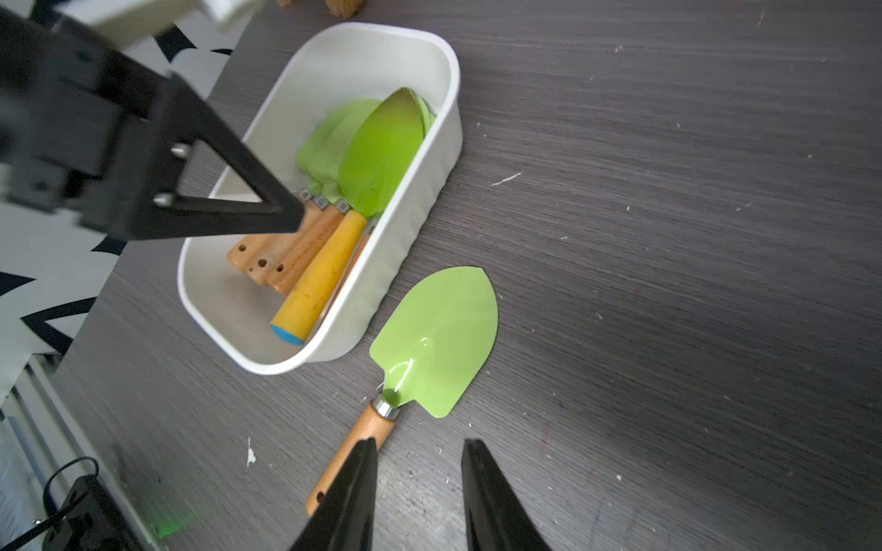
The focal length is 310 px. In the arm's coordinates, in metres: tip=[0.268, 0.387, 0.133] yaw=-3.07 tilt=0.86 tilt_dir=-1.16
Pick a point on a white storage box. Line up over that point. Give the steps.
White storage box: at (359, 60)
Spot straight below the gripper: (493, 423)
Gap right in the image ≈ -0.083 m
Gap up in the image ≈ 0.263 m
Image right, in the arm's axes = (cos(yaw), sin(yaw)) = (cos(-3.07), sin(-3.07)) = (-0.997, -0.072)
Image up, in the arm's axes = (-sin(yaw), cos(yaw)) = (0.072, -0.997)
Move = gap right · image right + gap up · image up = -0.083 · (-0.997, -0.072) + 0.263 · (0.072, -0.997) = (0.102, -0.256) m
Target = tip + move = (0.268, 0.387) + (0.102, -0.256) = (0.370, 0.131) m
Distance to move = √(0.102² + (-0.256)²) = 0.276 m
Lined up before the move (within 0.02 m)? 0.276 ≥ 0.02, so no
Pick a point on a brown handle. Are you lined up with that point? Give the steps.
Brown handle: at (289, 268)
Spot straight below the gripper: (493, 423)
Gap right in the image ≈ -0.148 m
Gap up in the image ≈ 0.103 m
Image right, in the arm's axes = (cos(yaw), sin(yaw)) = (cos(-3.07), sin(-3.07)) = (-0.997, -0.072)
Image up, in the arm's axes = (-sin(yaw), cos(yaw)) = (0.072, -0.997)
Move = gap right · image right + gap up · image up = -0.148 · (-0.997, -0.072) + 0.103 · (0.072, -0.997) = (0.155, -0.092) m
Target = tip + move = (0.268, 0.387) + (0.155, -0.092) = (0.423, 0.295) m
Distance to move = √(0.155² + (-0.092)²) = 0.180 m
Lined up (within 0.02 m)? 0.180 ≥ 0.02, so no
